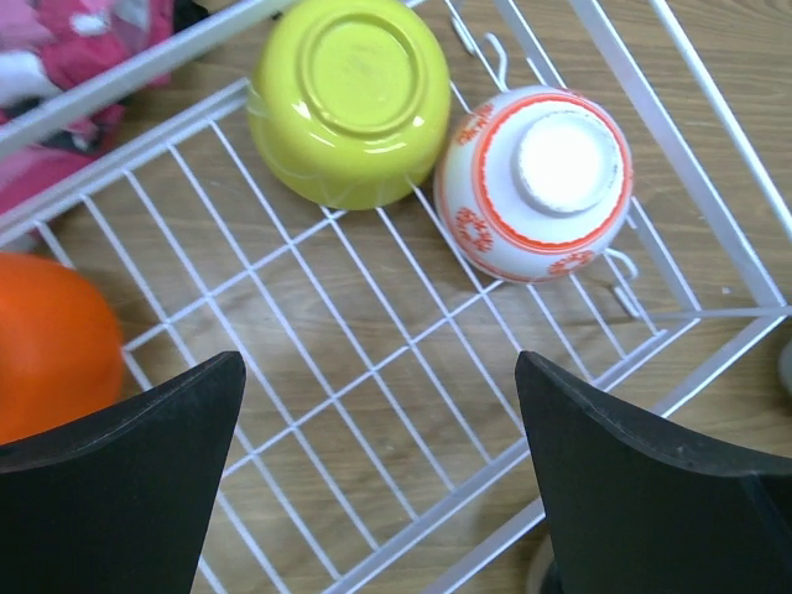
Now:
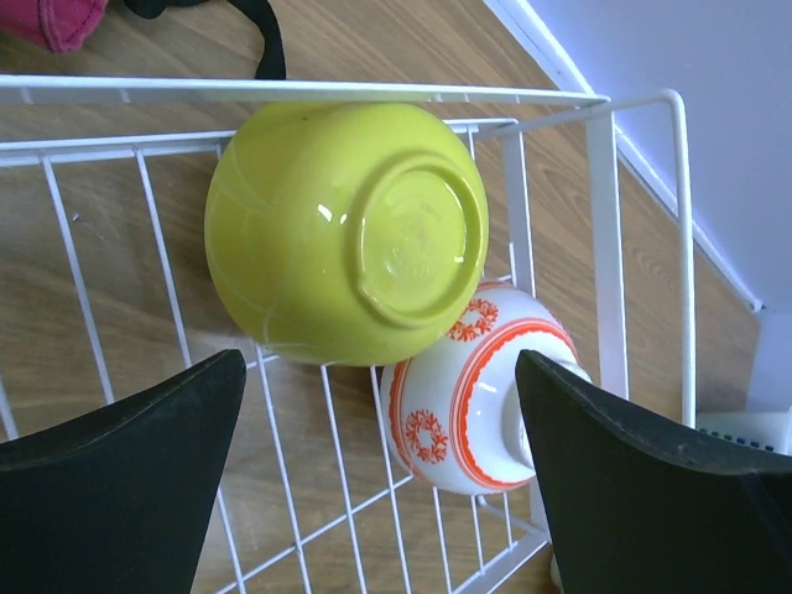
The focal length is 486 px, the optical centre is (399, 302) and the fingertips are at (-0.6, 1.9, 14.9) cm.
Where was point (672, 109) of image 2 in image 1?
out of view
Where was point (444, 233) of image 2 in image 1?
[384, 59]
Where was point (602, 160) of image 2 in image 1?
out of view
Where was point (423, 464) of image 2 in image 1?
[485, 255]
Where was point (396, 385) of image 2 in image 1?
[442, 203]
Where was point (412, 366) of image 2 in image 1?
[444, 182]
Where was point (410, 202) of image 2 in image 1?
[340, 52]
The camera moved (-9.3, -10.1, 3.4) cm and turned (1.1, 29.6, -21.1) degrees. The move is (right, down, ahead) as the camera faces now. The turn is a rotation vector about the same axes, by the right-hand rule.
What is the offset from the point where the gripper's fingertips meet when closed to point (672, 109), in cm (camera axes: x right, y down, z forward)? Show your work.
Match in image 1: out of view, so can't triangulate
Depth ≈ 19.4 cm
Right of the camera ≈ 11.1 cm
Down from the camera ≈ -7.8 cm
From the fingertips = (right, down, depth) − fingertips = (11.1, -7.8, 19.4) − (-0.6, 1.9, 14.9) = (11.7, -9.7, 4.5) cm
Between the fingers? no
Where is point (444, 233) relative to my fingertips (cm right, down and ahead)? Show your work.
Match in image 1: (384, 59)
Lens distortion: small
With the camera's turn undone = (384, 59) rotated by (-1.1, -29.6, 21.1) degrees = (217, 8)
Disparity in x = 217 − 444 = -227 px
Pixels from centre = 217 − 399 = -182 px
Depth = (focal length × move right − pixels from centre × move ahead) ÷ disparity = (486 × (-9.3) − (-182) × 3.4) ÷ (-227) = (-4519.8 − (-618.8)) ÷ (-227) = -3901 ÷ (-227) = 17.2 cm
Right of the camera = (x − centre x) × depth ÷ focal length = (444 − 399) × 17.2 ÷ 486 = 1.6 cm
Down from the camera = (y − centre y) × depth ÷ focal length = (233 − 302) × 17.2 ÷ 486 = -2.4 cm
From the fingertips = (right, down, depth) − fingertips = (1.6, -2.4, 17.2) − (-0.6, 1.9, 14.9) = (2.2, -4.3, 2.3) cm
Between the fingers? no
